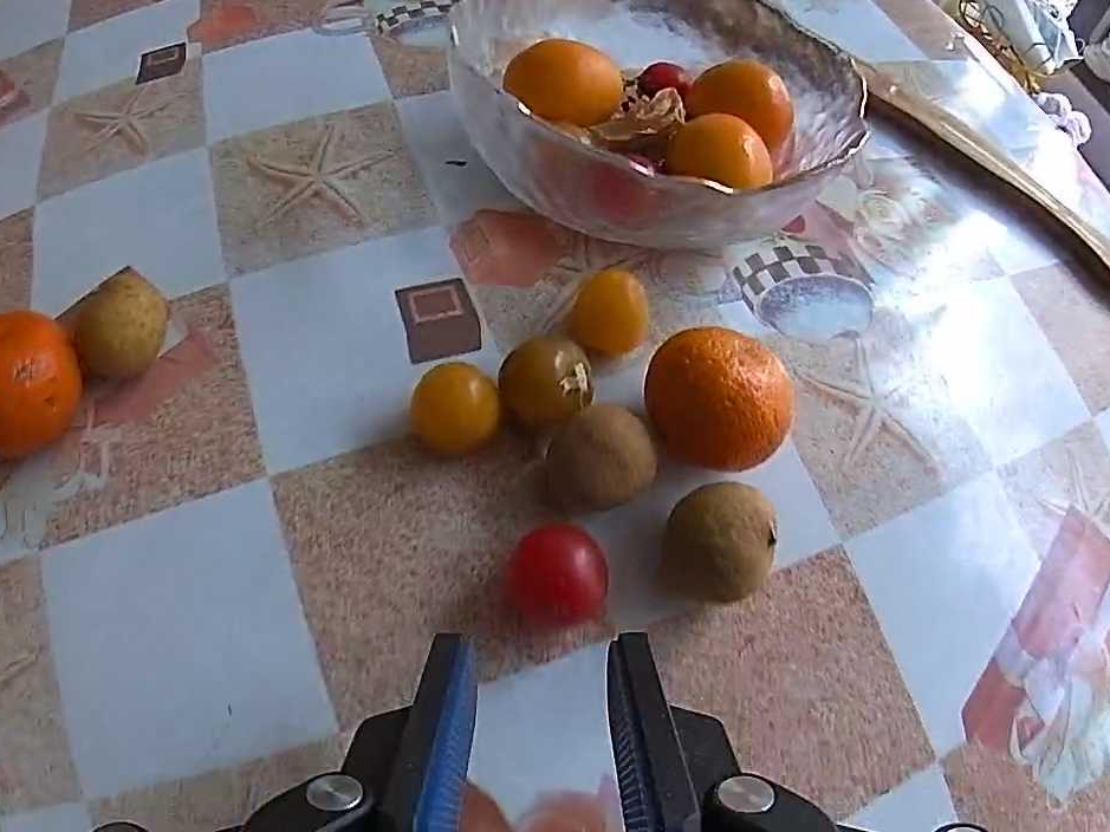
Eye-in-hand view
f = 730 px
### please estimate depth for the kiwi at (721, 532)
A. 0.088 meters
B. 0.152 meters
B

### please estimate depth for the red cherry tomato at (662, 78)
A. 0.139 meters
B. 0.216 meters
B

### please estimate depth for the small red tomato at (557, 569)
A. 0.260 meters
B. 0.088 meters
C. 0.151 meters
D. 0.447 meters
C

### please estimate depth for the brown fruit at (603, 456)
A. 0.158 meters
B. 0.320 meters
A

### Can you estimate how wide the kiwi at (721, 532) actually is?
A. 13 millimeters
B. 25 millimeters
B

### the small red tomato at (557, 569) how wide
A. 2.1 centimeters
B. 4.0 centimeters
A

